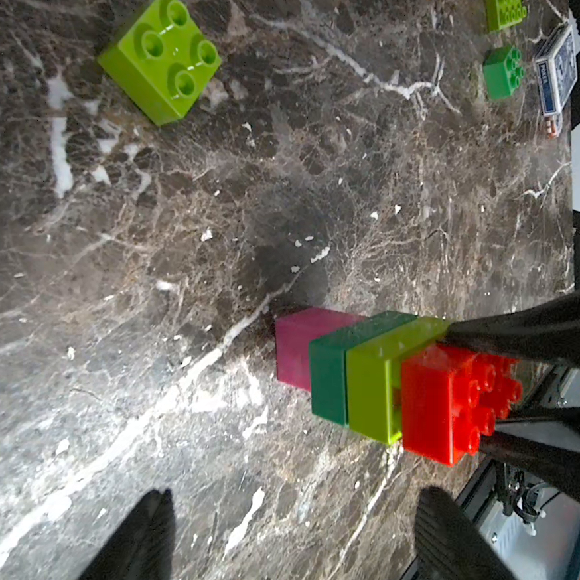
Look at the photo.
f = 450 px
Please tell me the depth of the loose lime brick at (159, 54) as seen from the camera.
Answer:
15.6 centimetres.
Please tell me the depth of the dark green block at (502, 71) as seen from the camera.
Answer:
39.8 centimetres.
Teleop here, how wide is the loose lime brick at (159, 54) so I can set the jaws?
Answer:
3.6 centimetres.
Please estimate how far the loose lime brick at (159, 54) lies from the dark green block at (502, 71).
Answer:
34.9 centimetres.
